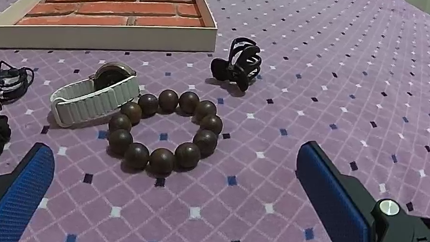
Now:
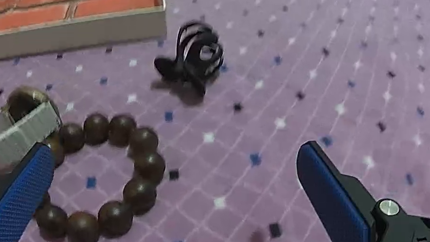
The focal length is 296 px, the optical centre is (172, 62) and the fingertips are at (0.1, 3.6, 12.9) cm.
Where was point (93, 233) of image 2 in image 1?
[171, 164]
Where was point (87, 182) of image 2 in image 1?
[160, 137]
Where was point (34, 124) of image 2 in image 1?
[123, 89]
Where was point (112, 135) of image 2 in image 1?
[180, 107]
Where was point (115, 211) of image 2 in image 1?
[189, 148]
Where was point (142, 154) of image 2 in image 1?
[206, 117]
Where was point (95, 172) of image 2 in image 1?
[167, 130]
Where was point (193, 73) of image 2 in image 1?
[240, 72]
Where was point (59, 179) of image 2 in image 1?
[137, 133]
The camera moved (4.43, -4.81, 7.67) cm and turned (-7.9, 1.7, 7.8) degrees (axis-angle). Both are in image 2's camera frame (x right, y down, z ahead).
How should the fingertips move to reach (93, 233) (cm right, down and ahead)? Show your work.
Same point in image 1: (171, 164)
Lens distortion: too large to triangulate
Estimated depth ≈ 13.7 cm
Right of the camera ≈ -4.3 cm
Down from the camera ≈ 9.3 cm
From the fingertips = (right, down, depth) − fingertips = (-4.3, 9.3, 13.7) − (0.1, 3.6, 12.9) = (-4.4, 5.7, 0.8) cm
Between the fingers? no
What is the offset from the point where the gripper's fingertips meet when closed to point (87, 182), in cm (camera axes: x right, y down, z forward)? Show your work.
Same point in image 1: (160, 137)
Lens distortion: too large to triangulate
Estimated depth ≈ 17.4 cm
Right of the camera ≈ -5.5 cm
Down from the camera ≈ 7.8 cm
From the fingertips = (right, down, depth) − fingertips = (-5.5, 7.8, 17.4) − (0.1, 3.6, 12.9) = (-5.6, 4.2, 4.5) cm
Between the fingers? no
